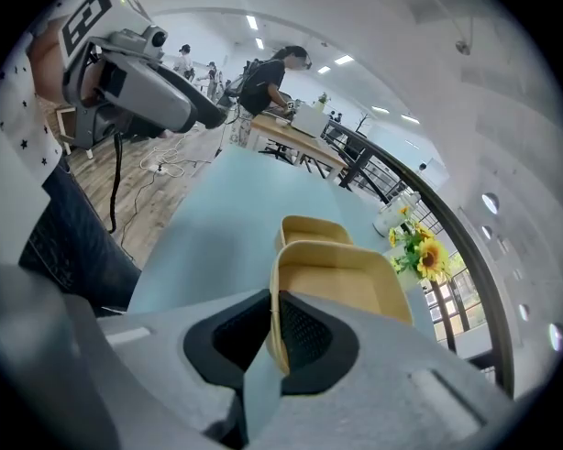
Pixel column 174, row 218 is how far from the camera? [metres] Return JSON.
Answer: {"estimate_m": 0.19}
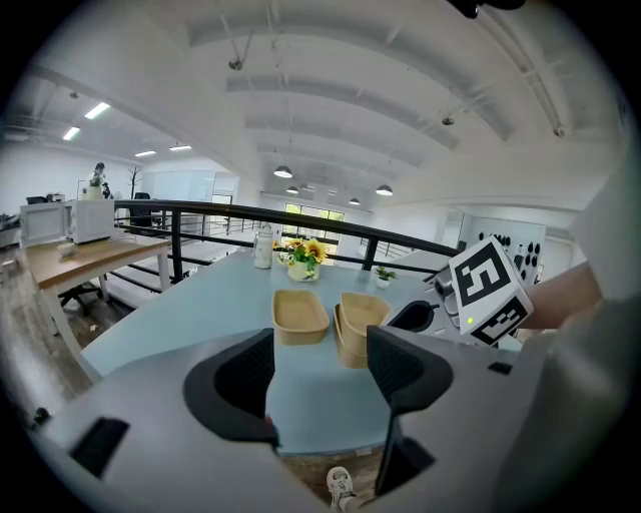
Pixel column 396, row 173 is how far from the camera? [metres] Return JSON.
Answer: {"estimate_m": 4.58}
